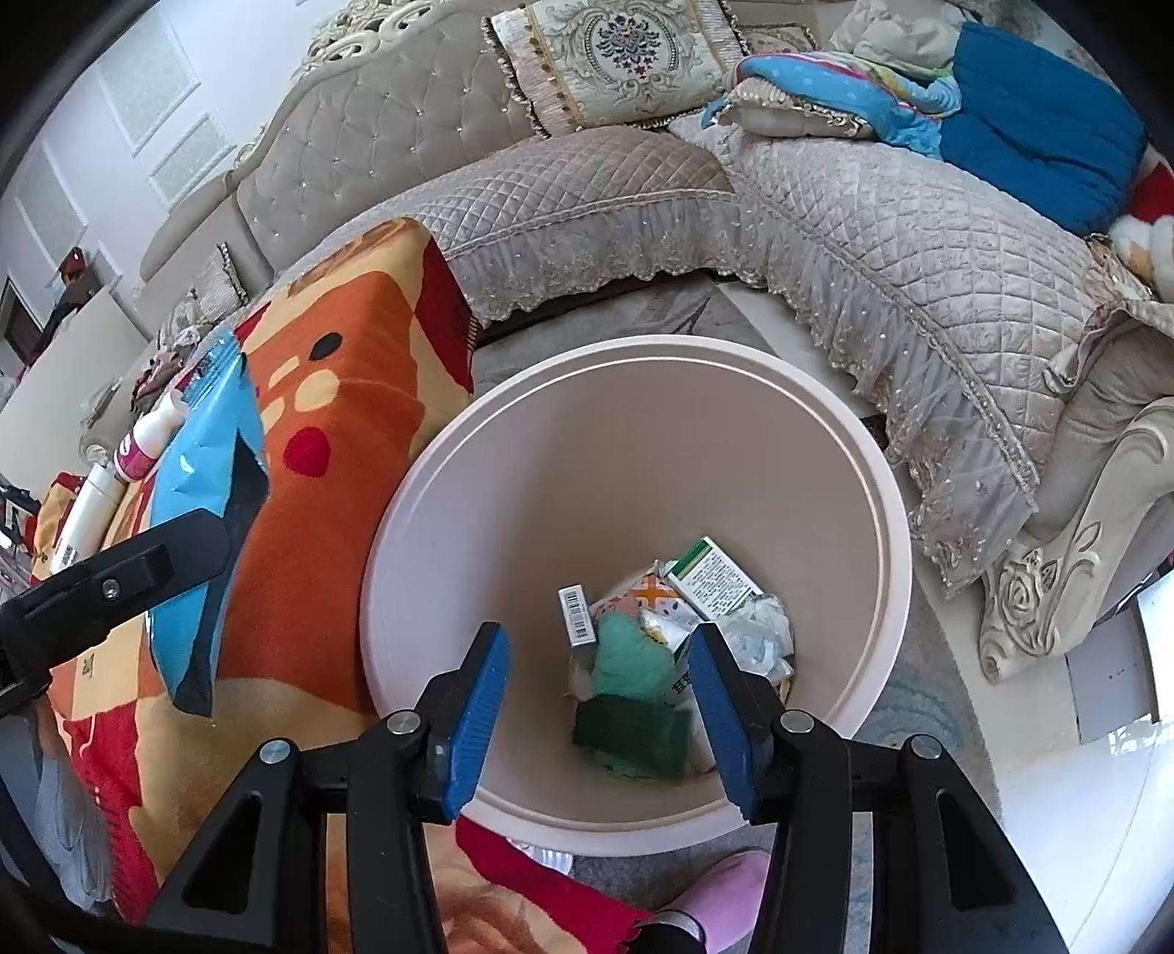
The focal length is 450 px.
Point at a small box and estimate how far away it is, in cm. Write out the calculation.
Position in the image: (715, 577)
Edges: (691, 605), (735, 562)
Apparent size = √((735 − 691)² + (605 − 562)²) = 62 px
Actual size ≈ 5.3 cm
Depth = focal length × actual size / apparent size = 450 × 5.3 / 62 = 38.5 cm
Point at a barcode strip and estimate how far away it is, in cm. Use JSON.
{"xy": [577, 613], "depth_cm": 32.5}
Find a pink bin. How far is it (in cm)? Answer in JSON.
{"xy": [513, 470], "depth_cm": 30.0}
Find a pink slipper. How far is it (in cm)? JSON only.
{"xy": [715, 887], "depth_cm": 35.4}
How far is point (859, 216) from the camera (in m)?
0.420
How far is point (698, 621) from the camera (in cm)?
37.8
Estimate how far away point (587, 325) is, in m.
0.982
